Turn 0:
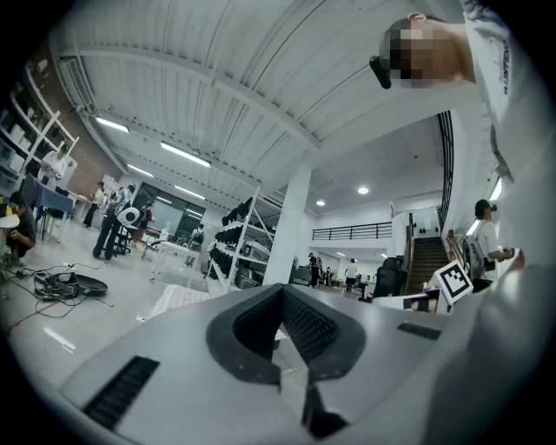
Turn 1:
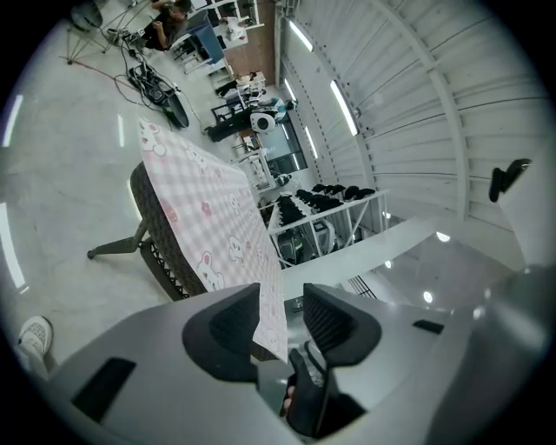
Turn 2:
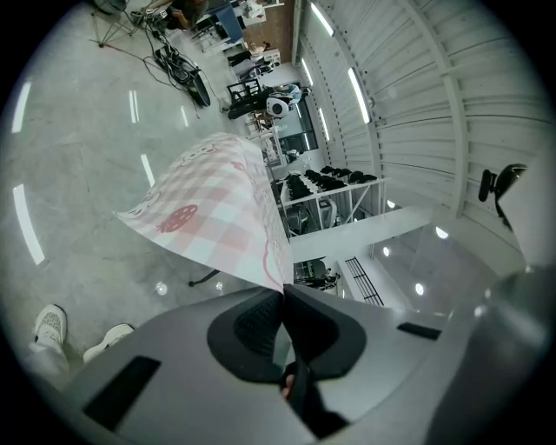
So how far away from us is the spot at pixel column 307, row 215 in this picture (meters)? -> ~1.6 meters.
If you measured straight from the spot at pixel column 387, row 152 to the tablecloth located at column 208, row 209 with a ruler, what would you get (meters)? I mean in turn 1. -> ~3.0 meters.
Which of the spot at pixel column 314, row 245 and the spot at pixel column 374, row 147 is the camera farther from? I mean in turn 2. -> The spot at pixel column 374, row 147.
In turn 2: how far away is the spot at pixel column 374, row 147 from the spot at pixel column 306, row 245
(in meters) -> ~2.8 meters.
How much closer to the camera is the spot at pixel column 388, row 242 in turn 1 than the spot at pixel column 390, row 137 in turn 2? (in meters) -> 0.6 meters.
